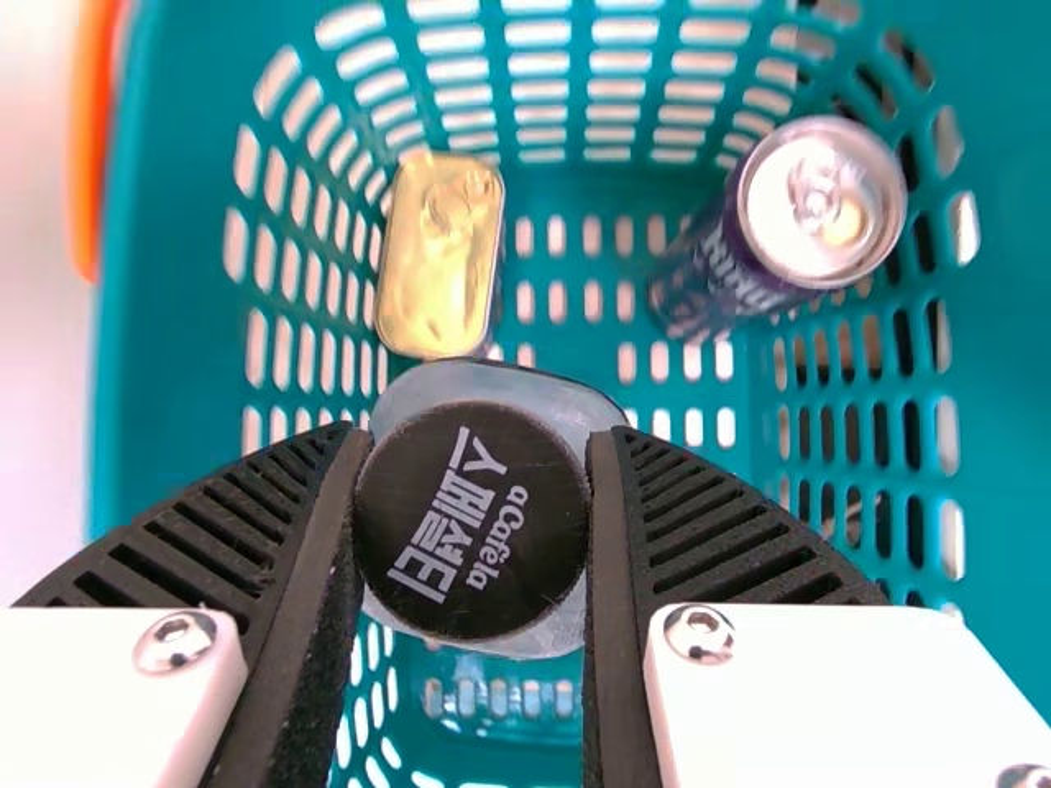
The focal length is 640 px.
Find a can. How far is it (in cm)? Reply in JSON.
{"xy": [808, 217], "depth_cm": 20.7}
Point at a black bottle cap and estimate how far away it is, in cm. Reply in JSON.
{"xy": [472, 496], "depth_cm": 10.4}
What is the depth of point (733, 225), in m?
0.210
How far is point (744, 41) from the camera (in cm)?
24.6
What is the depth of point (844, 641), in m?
0.066
